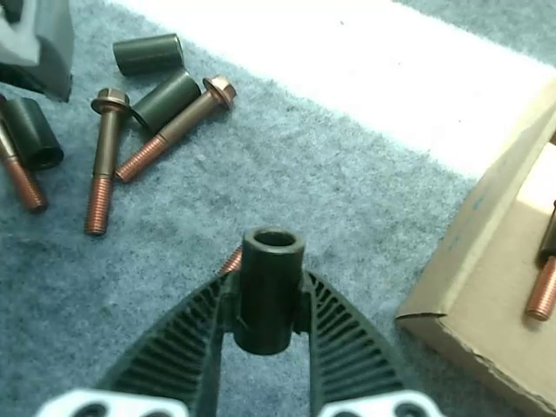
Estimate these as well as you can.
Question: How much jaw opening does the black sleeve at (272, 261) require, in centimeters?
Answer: About 1.9 cm

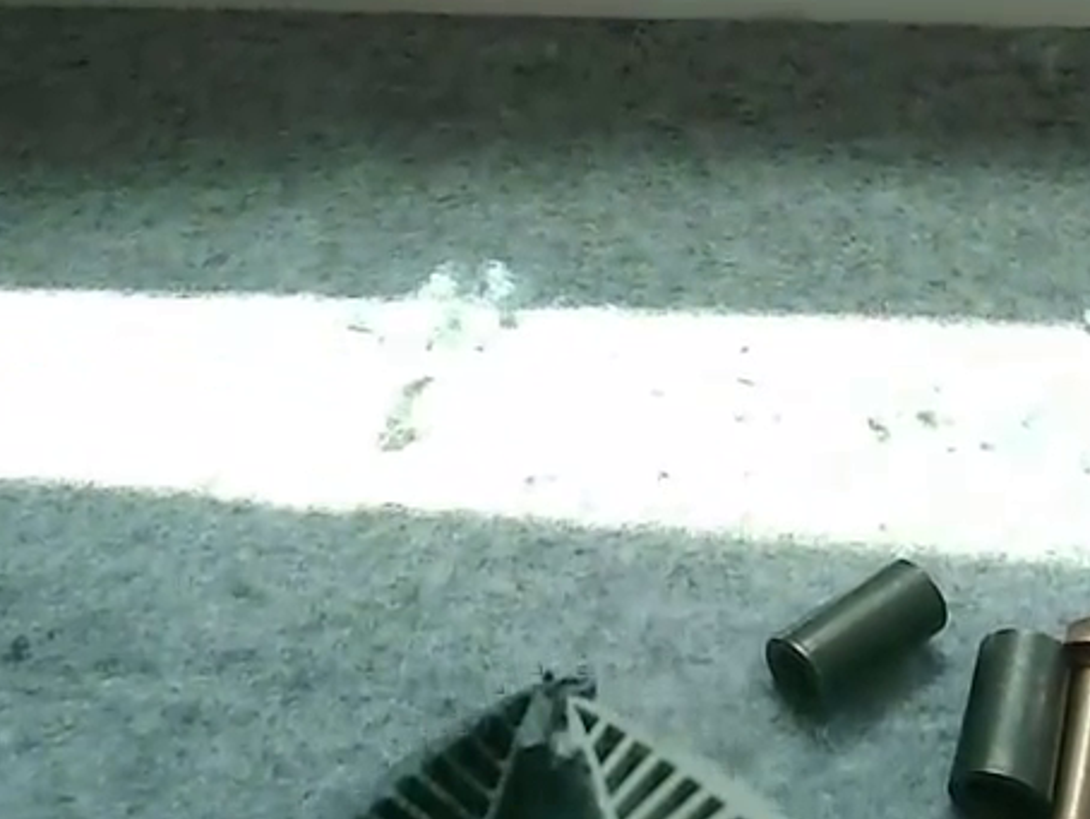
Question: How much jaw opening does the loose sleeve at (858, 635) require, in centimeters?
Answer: About 1.6 cm

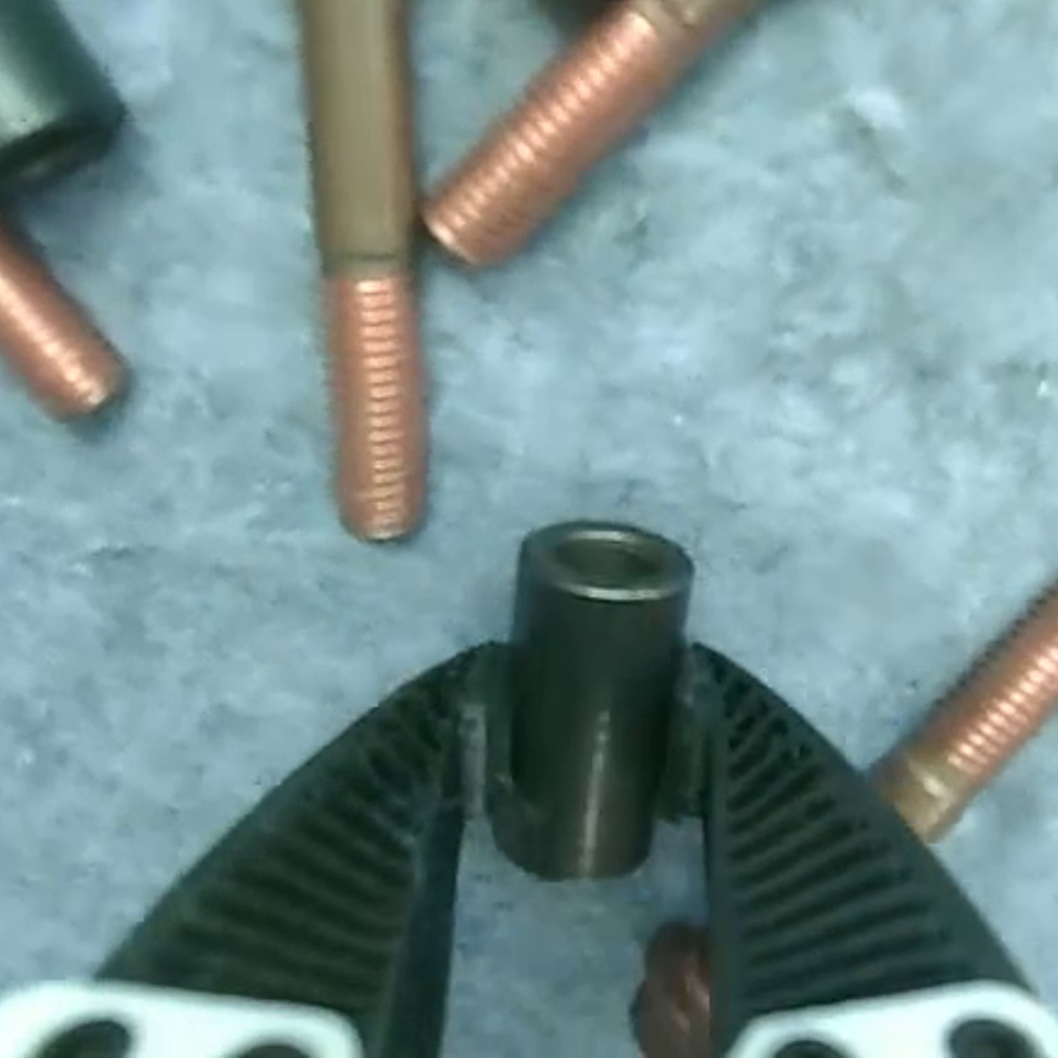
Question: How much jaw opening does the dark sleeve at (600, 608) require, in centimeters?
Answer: About 2.0 cm

